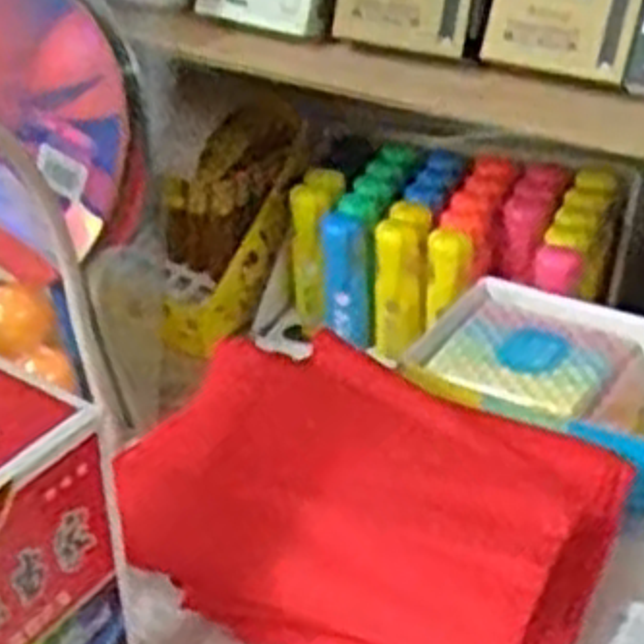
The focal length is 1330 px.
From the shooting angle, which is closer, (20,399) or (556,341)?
(20,399)

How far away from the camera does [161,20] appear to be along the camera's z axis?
2.250ft

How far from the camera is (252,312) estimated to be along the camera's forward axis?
2.653ft

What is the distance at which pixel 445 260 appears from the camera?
71.9 centimetres

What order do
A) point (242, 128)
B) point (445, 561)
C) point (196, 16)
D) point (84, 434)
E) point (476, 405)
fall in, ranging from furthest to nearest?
point (242, 128)
point (196, 16)
point (476, 405)
point (445, 561)
point (84, 434)

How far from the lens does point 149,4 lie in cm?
67.7

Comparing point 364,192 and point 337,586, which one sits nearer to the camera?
point 337,586

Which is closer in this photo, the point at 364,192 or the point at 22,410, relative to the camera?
the point at 22,410

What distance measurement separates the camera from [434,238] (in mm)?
716

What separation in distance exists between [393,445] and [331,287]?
222 millimetres

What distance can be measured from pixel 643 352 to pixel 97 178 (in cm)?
29.3

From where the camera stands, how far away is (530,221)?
0.761m

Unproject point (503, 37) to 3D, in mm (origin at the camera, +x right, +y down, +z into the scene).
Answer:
(85, -133, 621)

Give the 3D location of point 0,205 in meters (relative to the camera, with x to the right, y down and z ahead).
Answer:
(-0.198, -0.072, 0.825)

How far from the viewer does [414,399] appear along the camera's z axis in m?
0.596

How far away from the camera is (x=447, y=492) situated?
1.731 feet

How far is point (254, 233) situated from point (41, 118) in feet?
0.593

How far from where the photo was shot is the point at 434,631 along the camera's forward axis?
1.673ft

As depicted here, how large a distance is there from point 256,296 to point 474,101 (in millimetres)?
241

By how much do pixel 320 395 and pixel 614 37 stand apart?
0.209 meters

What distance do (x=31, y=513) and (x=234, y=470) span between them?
122mm

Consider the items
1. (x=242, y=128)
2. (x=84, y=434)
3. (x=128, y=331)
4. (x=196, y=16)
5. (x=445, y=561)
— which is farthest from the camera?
(x=128, y=331)

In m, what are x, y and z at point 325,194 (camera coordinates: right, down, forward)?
(0.002, -0.073, 0.755)
